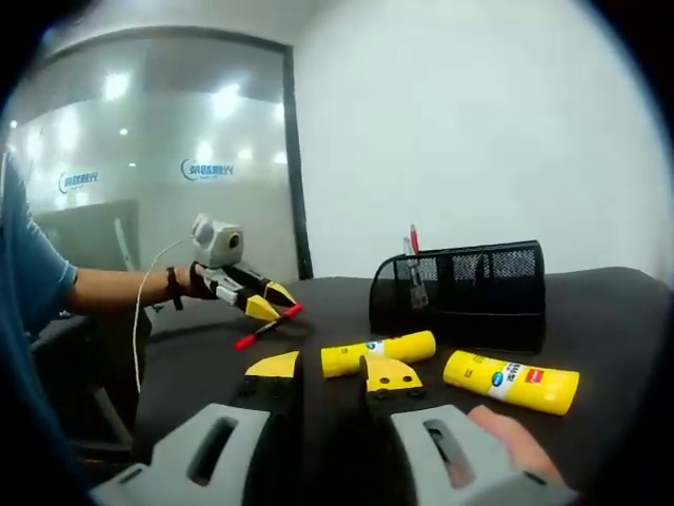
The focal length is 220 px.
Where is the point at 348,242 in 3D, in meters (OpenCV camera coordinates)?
(0.055, -0.036, 0.867)

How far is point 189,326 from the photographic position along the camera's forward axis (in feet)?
1.26

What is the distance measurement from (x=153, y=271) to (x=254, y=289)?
64.5 centimetres

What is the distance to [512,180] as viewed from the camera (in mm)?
404

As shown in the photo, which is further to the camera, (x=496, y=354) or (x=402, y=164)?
(x=402, y=164)

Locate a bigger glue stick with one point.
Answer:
(511, 382)

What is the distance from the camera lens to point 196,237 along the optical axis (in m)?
0.29

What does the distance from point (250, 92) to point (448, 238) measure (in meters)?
1.18

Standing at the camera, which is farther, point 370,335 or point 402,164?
point 402,164

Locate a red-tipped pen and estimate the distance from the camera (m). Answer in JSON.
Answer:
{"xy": [413, 258], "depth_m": 0.315}

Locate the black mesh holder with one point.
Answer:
(464, 293)

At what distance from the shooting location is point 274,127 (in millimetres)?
1008

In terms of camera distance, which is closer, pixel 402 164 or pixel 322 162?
pixel 402 164

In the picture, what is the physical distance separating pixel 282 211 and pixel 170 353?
0.86m

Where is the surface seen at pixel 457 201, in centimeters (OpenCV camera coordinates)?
(33.7, -13.7, 53.3)

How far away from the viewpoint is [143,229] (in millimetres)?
634

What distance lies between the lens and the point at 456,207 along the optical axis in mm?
537

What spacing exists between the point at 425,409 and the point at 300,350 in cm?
23.3

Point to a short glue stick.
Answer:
(377, 349)

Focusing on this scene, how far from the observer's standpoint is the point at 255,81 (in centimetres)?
92.8

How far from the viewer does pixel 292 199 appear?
1.06 metres
